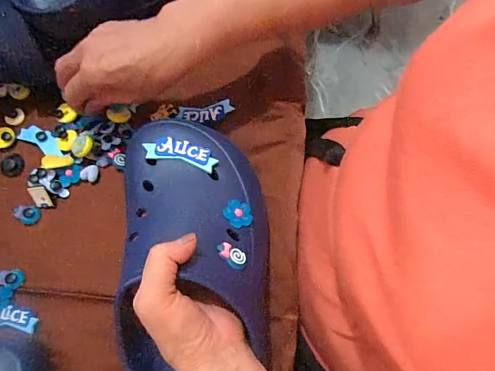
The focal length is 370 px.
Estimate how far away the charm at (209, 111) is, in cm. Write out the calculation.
Endpoints: (178, 118), (234, 107)
True size ≈ 6.1 cm
Size in the image = √((234 - 178)² + (118 - 107)²) = 57 px
Depth = focal length × true size / size in the image = 370 × 6.1 / 57 = 39.6 cm
